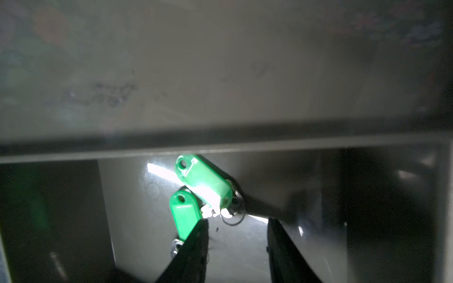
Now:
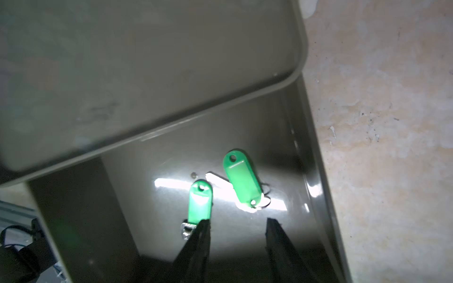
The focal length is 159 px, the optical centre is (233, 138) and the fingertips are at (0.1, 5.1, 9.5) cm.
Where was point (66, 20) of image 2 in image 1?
out of view
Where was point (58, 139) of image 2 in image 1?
[36, 116]
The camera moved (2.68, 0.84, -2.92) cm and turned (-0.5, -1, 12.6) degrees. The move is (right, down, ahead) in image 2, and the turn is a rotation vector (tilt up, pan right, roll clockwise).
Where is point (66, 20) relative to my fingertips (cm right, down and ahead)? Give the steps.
Same point in image 1: out of view, so can't triangulate
Estimated depth ≈ 8.0 cm
Right of the camera ≈ -8.5 cm
Down from the camera ≈ -5.5 cm
From the fingertips = (right, down, depth) − fingertips = (-8.5, -5.5, 8.0) − (0.1, 5.1, 9.5) = (-8.6, -10.6, -1.5) cm
Between the fingers? no
